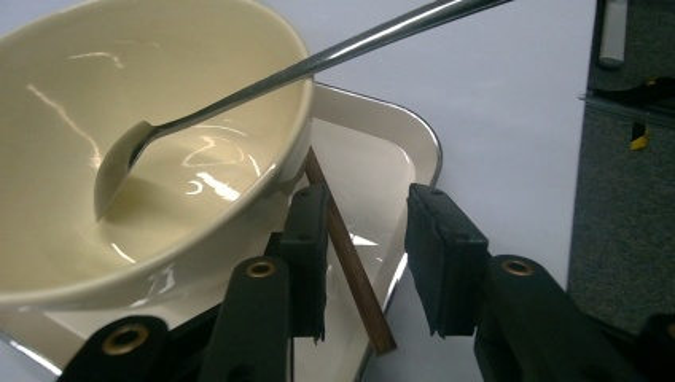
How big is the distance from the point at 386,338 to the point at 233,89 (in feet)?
0.386

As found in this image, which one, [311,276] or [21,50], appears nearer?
[311,276]

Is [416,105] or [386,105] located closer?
[386,105]

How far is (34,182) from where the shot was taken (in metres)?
0.131

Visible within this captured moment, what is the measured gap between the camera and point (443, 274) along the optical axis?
73 millimetres

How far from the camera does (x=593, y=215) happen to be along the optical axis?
0.878 m

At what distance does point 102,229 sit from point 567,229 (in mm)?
200

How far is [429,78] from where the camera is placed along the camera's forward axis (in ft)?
0.663

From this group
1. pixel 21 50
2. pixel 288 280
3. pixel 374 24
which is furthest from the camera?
pixel 374 24

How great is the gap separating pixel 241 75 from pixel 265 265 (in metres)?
0.102

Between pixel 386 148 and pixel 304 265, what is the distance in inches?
4.48

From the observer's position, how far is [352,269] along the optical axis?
0.130m

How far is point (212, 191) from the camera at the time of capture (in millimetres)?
163

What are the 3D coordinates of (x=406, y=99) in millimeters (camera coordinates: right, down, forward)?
(39, -51, 194)

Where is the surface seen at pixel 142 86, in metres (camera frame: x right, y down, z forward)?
(-0.086, -0.046, 0.152)

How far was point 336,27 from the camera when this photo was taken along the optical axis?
232 mm

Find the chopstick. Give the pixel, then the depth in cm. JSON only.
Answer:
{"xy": [351, 263], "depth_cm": 13.1}

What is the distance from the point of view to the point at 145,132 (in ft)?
0.482

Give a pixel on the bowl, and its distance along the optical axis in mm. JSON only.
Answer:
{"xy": [158, 159], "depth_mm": 169}
